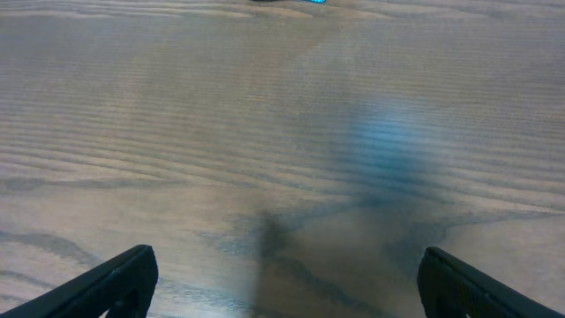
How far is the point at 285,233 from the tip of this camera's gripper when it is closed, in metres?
0.092

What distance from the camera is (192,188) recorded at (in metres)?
0.207

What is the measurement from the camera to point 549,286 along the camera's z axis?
0.159m

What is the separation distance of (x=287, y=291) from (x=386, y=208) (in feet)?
0.269

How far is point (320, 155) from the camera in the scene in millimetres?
209

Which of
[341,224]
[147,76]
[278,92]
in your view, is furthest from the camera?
[147,76]

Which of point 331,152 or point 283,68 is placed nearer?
point 331,152

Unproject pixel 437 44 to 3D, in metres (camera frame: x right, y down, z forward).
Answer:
(0.132, -0.100, 0.246)

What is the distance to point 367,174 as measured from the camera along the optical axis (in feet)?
0.654

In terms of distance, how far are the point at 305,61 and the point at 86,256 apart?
0.223 meters

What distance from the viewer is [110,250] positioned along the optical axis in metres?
0.193

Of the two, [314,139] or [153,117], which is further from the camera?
[153,117]

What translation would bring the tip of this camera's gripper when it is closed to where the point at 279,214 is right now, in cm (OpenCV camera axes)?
(-0.2, 0.3, 9.7)

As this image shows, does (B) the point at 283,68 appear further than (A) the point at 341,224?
Yes

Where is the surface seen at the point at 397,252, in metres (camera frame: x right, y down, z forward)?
(0.069, 0.057, 0.175)

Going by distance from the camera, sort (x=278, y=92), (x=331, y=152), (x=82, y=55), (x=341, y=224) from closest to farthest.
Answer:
(x=341, y=224), (x=331, y=152), (x=278, y=92), (x=82, y=55)

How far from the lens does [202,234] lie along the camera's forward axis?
192 millimetres

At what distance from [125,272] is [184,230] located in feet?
0.392

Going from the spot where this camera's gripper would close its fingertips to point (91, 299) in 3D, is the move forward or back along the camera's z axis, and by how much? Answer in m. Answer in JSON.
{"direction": "back", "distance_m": 0.029}

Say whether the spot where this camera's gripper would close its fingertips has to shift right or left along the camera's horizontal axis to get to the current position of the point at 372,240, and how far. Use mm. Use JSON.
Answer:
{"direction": "right", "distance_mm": 56}

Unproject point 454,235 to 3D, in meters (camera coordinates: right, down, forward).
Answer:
(0.105, 0.047, 0.176)

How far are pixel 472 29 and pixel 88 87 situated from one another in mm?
351

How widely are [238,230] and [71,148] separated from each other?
0.161m

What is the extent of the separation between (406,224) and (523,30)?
208mm

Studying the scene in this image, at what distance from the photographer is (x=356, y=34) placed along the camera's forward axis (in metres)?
0.260

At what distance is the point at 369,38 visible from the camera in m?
0.257

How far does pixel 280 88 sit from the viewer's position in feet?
0.790
